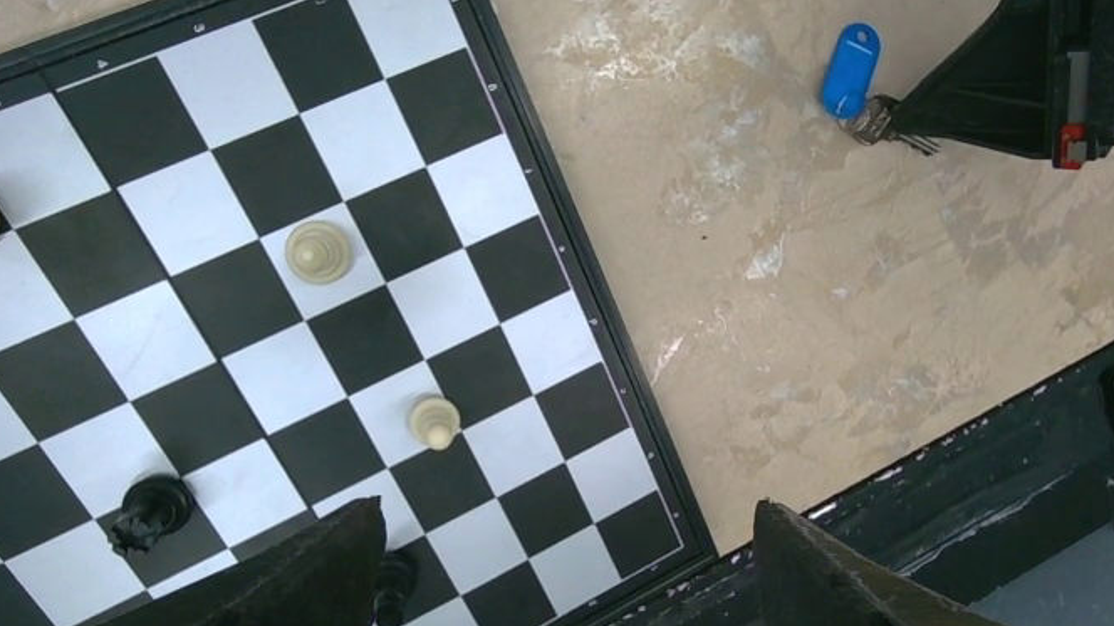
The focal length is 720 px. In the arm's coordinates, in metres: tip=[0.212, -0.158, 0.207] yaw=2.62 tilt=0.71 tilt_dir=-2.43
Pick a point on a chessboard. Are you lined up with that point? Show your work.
Chessboard: at (118, 349)
Going straight down, the gripper lands at: (475, 377)
Offset right in the picture ≈ -0.137 m
Offset up in the picture ≈ 0.017 m
Picture right, in the arm's axes = (cos(yaw), sin(yaw)) = (cos(2.62), sin(2.62)) = (-0.867, 0.498)
Picture up, in the arm's axes = (-sin(yaw), cos(yaw)) = (-0.498, -0.867)
Move = offset right × picture right + offset up × picture up = -0.137 × (-0.867, 0.498) + 0.017 × (-0.498, -0.867) = (0.110, -0.083) m
Target = tip + move = (0.212, -0.158) + (0.110, -0.083) = (0.322, -0.241) m
Distance to move = √(0.110² + (-0.083)²) = 0.138 m
Lined up (within 0.02 m)? 0.138 ≥ 0.02, so no
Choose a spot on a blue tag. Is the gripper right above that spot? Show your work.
Blue tag: at (859, 44)
Going straight down, the gripper lands at: (475, 377)
Offset right in the picture ≈ 0.189 m
Offset up in the picture ≈ 0.156 m
Picture right, in the arm's axes = (cos(yaw), sin(yaw)) = (cos(2.62), sin(2.62)) = (-0.867, 0.498)
Picture up, in the arm's axes = (-sin(yaw), cos(yaw)) = (-0.498, -0.867)
Move = offset right × picture right + offset up × picture up = 0.189 × (-0.867, 0.498) + 0.156 × (-0.498, -0.867) = (-0.242, -0.041) m
Target = tip + move = (0.212, -0.158) + (-0.242, -0.041) = (-0.030, -0.199) m
Distance to move = √((-0.242)² + (-0.041)²) = 0.245 m
Lined up (within 0.02 m)? 0.245 ≥ 0.02, so no
